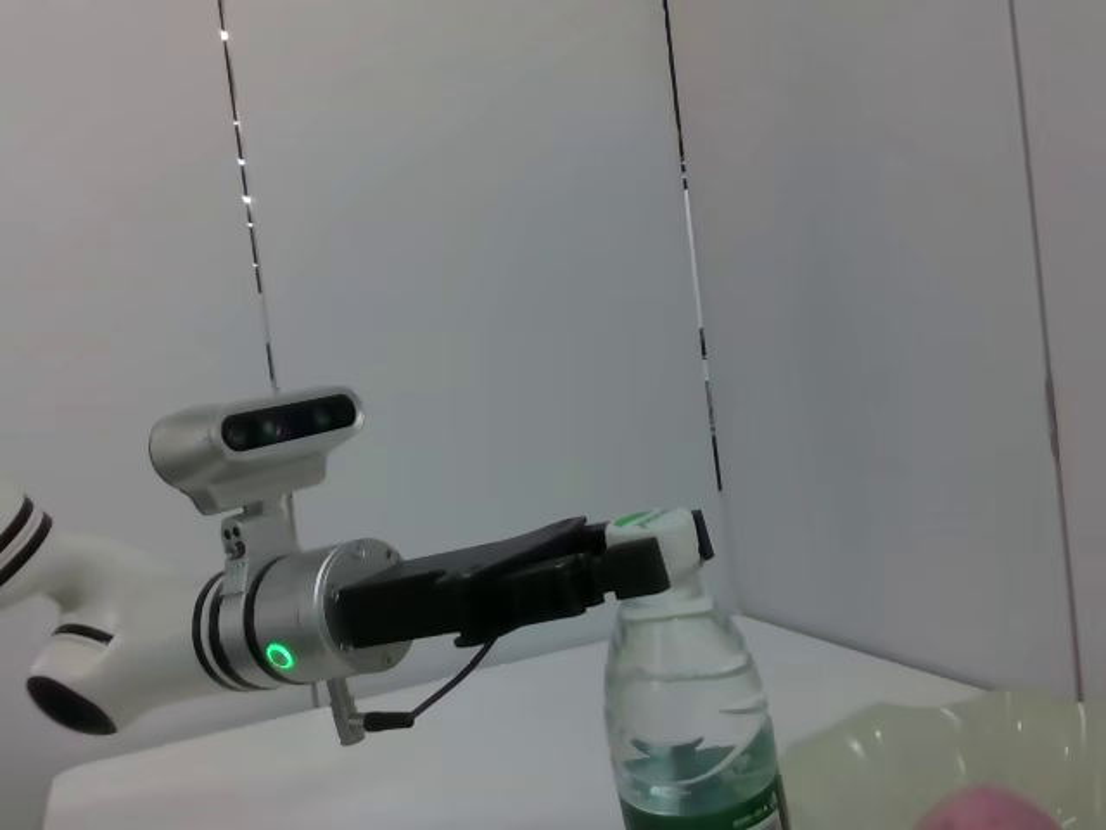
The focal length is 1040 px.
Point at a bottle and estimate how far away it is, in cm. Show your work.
Position in the image: (688, 725)
Edge pixels: (605, 689), (753, 664)
Span in the image = sqrt((753 - 605)^2 + (689 - 664)^2) = 150 px
Physical span ≈ 6.0 cm
Distance from the camera = focal length * physical span / span in the image = 1040 * 6.0 / 150 = 41.6 cm
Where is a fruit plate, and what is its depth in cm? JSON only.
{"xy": [870, 773], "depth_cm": 51.9}
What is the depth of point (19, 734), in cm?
78.2
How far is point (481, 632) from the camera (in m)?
0.419
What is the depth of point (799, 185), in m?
0.825
